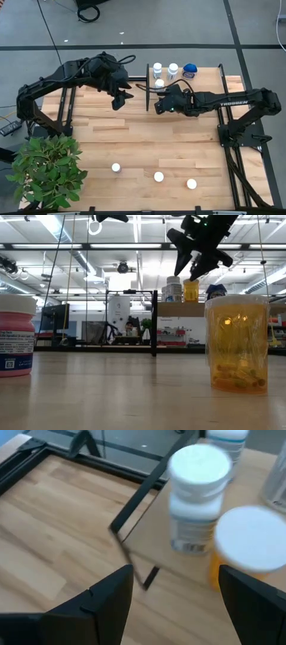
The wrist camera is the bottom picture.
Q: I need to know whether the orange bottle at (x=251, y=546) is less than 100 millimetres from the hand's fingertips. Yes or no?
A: Yes
